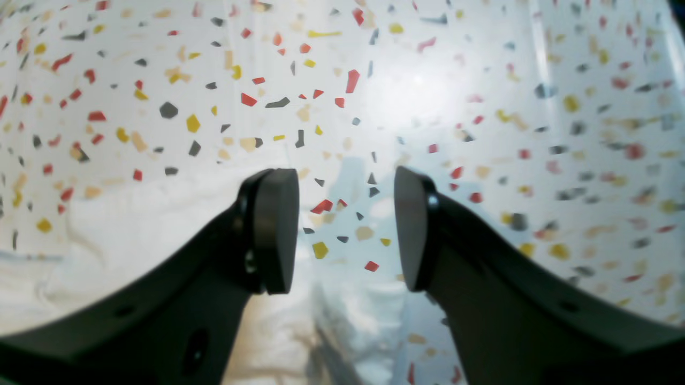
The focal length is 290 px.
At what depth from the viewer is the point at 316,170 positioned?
9.04 inches

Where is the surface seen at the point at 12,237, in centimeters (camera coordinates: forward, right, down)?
(21.9, -25.2, 3.4)

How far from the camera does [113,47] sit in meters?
0.24

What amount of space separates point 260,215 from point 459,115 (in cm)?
20.8

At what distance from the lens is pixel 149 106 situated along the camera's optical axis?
23.2cm

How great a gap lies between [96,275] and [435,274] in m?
0.25

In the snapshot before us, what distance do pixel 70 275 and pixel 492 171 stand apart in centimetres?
33.1

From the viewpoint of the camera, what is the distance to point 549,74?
0.25m

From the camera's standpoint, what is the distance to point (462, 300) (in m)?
0.07

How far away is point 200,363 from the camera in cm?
6.8

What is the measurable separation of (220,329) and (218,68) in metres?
0.22

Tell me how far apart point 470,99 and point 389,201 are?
0.11 metres

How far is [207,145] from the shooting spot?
22.8cm

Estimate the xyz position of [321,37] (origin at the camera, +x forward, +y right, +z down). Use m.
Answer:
(0.246, -0.019, -0.131)

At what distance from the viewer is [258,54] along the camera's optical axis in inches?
9.45

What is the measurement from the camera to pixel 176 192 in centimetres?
22.3

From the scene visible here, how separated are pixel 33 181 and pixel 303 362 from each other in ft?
0.82

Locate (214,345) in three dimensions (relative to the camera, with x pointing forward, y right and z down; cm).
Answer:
(7.4, -3.3, 3.8)
